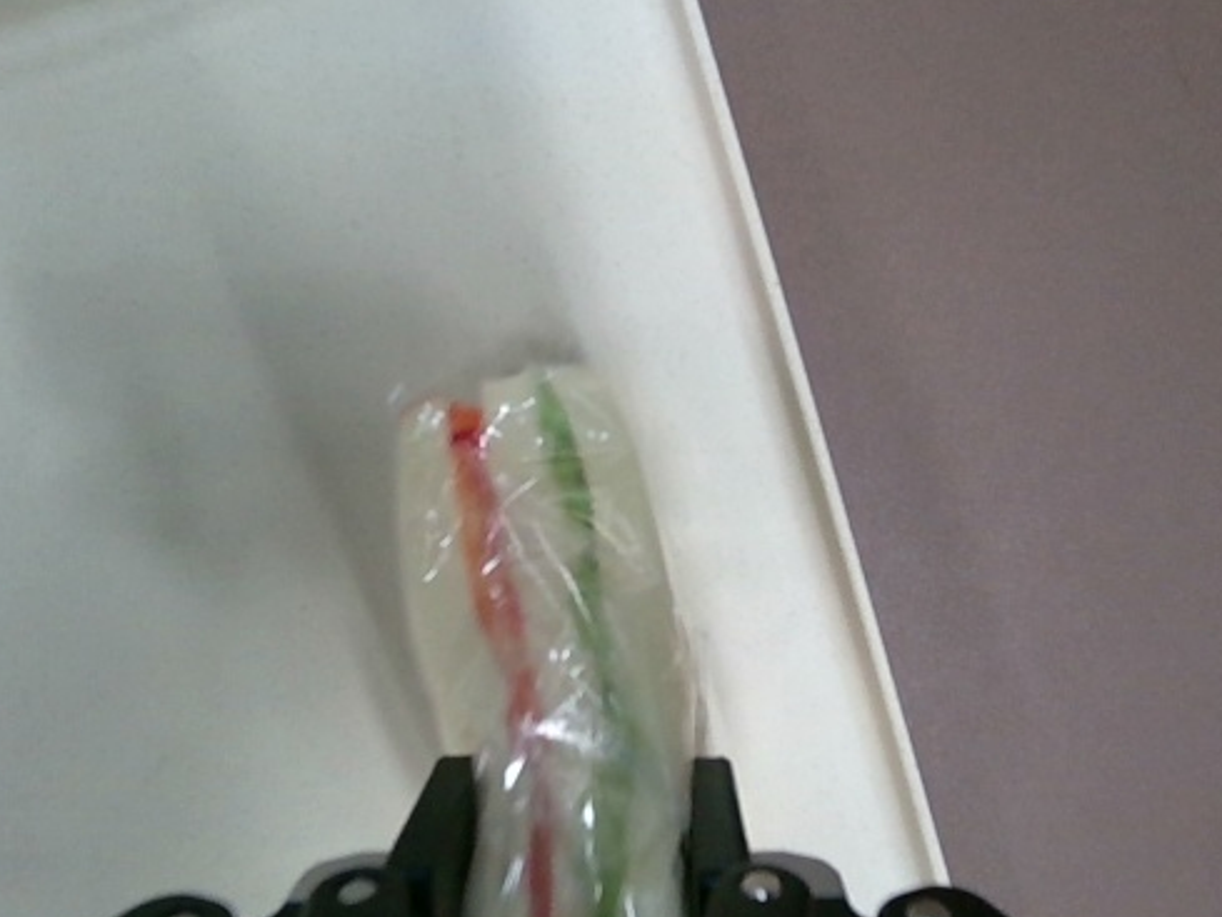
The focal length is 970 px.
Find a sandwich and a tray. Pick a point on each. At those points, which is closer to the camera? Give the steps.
Sandwich: pixel (546, 648), depth ≈ 15.4 cm
Tray: pixel (143, 321), depth ≈ 22.3 cm
Compare the depths: 15.4 < 22.3
Closer: sandwich
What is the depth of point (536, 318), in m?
0.23
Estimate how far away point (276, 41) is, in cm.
21.9
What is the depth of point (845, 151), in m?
0.23
